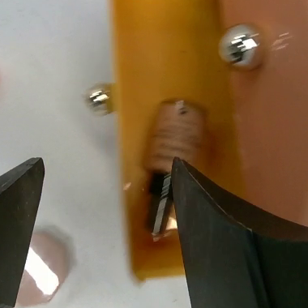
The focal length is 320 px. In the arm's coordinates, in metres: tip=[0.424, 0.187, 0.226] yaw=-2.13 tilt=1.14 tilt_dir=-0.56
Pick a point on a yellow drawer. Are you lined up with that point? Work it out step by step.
Yellow drawer: at (140, 54)
Spot straight below the gripper: (110, 194)
Offset right in the image ≈ 0.024 m
Offset up in the image ≈ 0.105 m
Image right, in the arm's axes = (cos(yaw), sin(yaw)) = (cos(-2.13), sin(-2.13)) = (-0.531, -0.848)
Image up, in the arm's axes = (-sin(yaw), cos(yaw)) = (0.848, -0.531)
Move = offset right × image right + offset up × image up = 0.024 × (-0.531, -0.848) + 0.105 × (0.848, -0.531) = (0.076, -0.076) m
New position = tip + move = (0.424, 0.187) + (0.076, -0.076) = (0.500, 0.111) m
Length of the move = √(0.076² + (-0.076)²) = 0.107 m
Lined up (within 0.02 m)? 0.107 ≥ 0.02, so no
